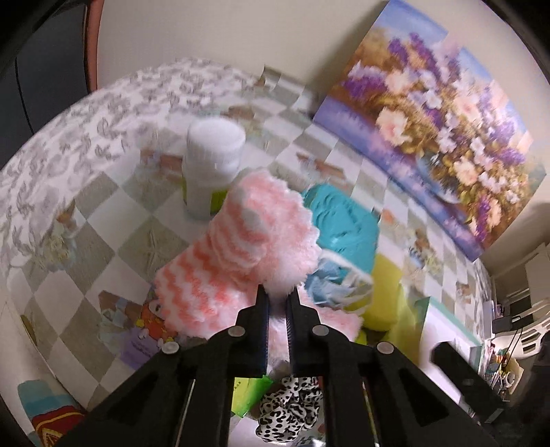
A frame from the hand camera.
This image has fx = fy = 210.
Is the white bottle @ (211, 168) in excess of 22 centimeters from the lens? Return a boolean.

false

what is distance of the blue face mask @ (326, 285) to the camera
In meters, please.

approximately 0.153 meters

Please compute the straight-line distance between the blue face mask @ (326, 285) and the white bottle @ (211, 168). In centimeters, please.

approximately 13.3 centimeters

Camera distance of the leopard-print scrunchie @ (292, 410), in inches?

approximately 5.6 inches

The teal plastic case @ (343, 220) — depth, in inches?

approximately 6.8 inches

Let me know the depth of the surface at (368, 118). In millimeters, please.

approximately 357 millimeters

